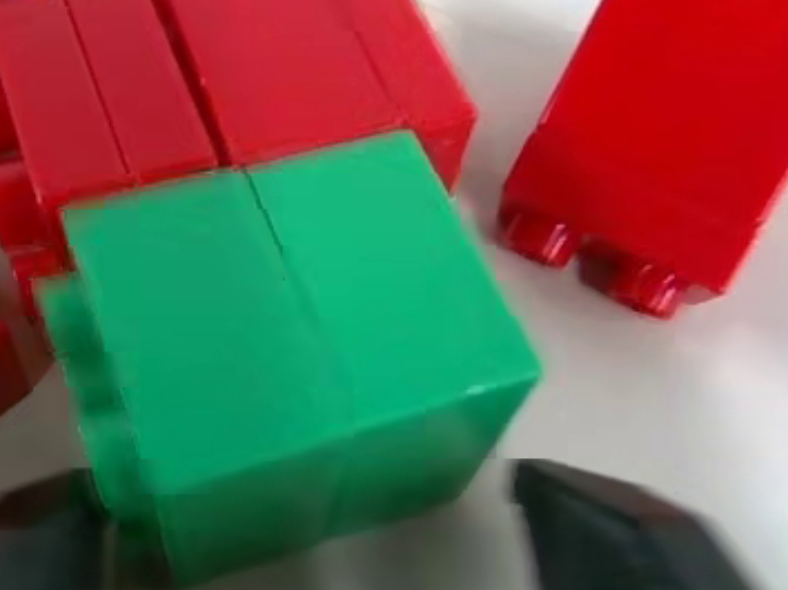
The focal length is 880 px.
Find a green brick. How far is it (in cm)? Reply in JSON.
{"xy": [432, 355], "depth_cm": 8.3}
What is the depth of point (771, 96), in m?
0.102
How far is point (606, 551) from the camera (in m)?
0.081
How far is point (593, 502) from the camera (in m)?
0.087
